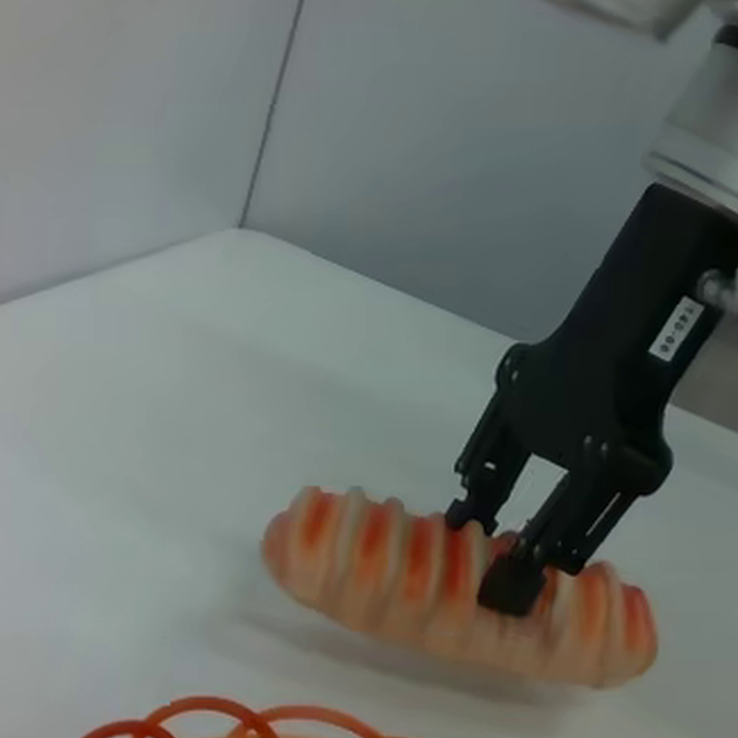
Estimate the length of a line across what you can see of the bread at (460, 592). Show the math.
Physical size ≈ 13.9 cm
Endpoints: (266, 531), (654, 654)
Apparent size = √((654 - 266)² + (654 - 531)²) = 407 px
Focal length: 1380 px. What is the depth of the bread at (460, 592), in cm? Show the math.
Depth = focal length · physical size / apparent size = 1380 · 13.9 / 407 = 47.1 cm
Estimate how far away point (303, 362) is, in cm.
72.7
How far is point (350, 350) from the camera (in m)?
0.759
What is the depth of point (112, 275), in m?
0.752
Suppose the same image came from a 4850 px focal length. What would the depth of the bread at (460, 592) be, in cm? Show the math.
Depth = focal length · physical size / apparent size = 4850 · 13.9 / 407 = 165.6 cm
